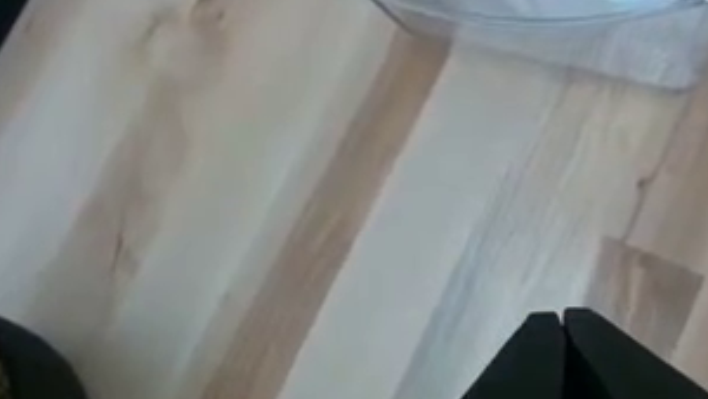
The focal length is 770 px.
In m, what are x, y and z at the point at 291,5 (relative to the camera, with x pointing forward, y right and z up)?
(0.361, -0.027, 0.088)

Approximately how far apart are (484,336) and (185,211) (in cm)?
14.8

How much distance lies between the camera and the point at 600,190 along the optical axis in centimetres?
28.2

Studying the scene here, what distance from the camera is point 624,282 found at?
0.886 ft

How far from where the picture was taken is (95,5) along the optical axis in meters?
0.407

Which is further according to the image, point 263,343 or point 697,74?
point 263,343

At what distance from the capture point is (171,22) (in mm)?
386

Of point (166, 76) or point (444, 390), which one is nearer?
point (444, 390)

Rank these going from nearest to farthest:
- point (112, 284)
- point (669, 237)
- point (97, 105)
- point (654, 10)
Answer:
point (654, 10) < point (669, 237) < point (112, 284) < point (97, 105)

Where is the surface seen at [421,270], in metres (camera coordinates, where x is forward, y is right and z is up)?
(0.304, 0.027, -0.028)

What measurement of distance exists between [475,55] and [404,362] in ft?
0.423

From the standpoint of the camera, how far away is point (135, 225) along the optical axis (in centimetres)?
36.4

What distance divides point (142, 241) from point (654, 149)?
0.225 metres

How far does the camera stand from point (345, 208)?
32.4 cm

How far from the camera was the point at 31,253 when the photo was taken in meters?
0.382

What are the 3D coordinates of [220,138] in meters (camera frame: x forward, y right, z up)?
(0.357, -0.058, 0.027)

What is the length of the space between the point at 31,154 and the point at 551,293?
261 millimetres

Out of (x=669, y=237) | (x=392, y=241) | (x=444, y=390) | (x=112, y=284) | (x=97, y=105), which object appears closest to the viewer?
(x=669, y=237)

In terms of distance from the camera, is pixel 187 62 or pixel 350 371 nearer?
pixel 350 371

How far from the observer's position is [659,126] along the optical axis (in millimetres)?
279

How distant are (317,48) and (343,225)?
0.274ft

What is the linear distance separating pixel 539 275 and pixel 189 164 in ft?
0.549

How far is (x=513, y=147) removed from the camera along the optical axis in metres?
0.301
